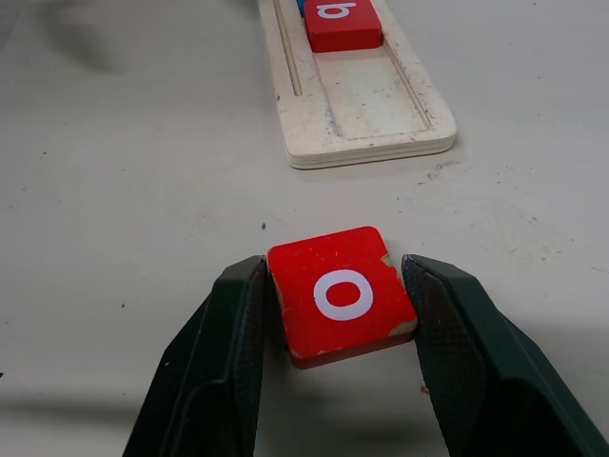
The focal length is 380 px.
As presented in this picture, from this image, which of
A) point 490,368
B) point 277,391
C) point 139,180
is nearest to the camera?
point 490,368

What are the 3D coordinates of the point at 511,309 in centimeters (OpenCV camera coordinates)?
(5.3, 2.0, 9.3)

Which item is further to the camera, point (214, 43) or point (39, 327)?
point (214, 43)

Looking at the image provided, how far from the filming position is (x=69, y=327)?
0.093 metres

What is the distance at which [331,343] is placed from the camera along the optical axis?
89 mm

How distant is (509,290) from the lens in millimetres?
96

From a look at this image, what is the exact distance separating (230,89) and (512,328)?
4.95 inches

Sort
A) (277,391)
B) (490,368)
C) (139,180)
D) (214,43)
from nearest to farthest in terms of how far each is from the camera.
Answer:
(490,368) → (277,391) → (139,180) → (214,43)

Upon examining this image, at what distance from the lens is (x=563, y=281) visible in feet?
0.317

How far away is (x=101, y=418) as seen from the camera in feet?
0.269

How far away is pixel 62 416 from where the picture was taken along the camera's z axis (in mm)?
82

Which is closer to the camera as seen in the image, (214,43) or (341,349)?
(341,349)

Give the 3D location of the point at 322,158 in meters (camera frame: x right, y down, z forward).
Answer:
(0.007, -0.022, 0.120)

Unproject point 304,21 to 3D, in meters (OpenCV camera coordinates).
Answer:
(0.002, -0.091, 0.163)

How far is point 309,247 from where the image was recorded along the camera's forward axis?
0.337ft

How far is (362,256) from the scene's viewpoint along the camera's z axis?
100 mm

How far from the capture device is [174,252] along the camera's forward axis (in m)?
0.105

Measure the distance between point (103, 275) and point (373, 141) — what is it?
8.9 cm

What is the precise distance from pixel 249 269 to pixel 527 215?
0.267 ft

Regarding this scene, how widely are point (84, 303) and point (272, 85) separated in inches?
3.96

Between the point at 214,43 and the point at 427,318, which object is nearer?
the point at 427,318

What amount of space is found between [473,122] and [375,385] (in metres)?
0.097

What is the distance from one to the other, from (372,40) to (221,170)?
0.089 meters
